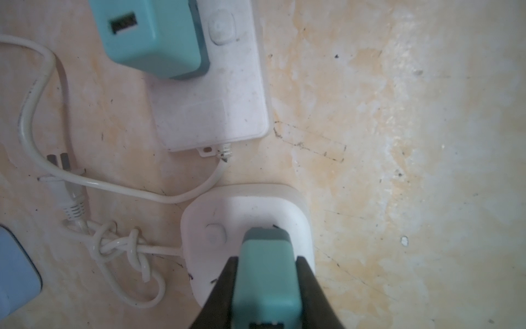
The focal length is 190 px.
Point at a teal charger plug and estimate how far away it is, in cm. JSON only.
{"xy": [150, 32], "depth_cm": 7.0}
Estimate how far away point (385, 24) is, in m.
0.117
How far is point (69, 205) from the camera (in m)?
0.169
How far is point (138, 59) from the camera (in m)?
0.075
